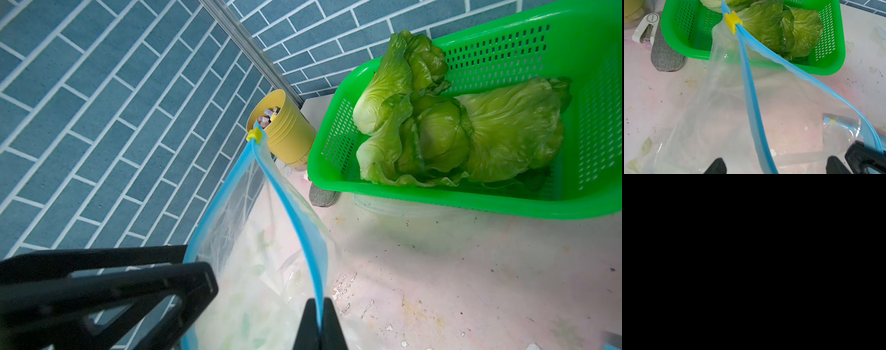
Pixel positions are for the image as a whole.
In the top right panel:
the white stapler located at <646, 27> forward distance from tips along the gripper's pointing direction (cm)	28.0
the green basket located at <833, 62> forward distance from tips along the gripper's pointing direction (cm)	26.7
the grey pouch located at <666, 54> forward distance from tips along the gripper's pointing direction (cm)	24.1
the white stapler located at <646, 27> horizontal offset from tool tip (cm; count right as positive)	-27.2
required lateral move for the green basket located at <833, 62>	right
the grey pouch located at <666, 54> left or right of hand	left
